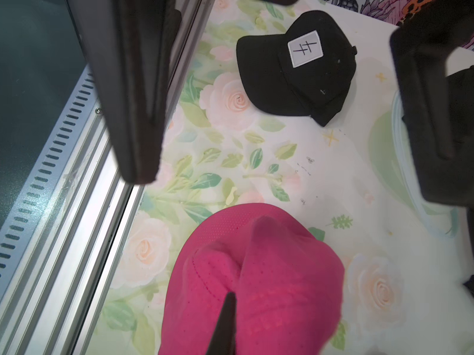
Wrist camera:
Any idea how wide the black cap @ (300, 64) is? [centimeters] 19.8 centimeters
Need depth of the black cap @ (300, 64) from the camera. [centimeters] 33.1 centimeters
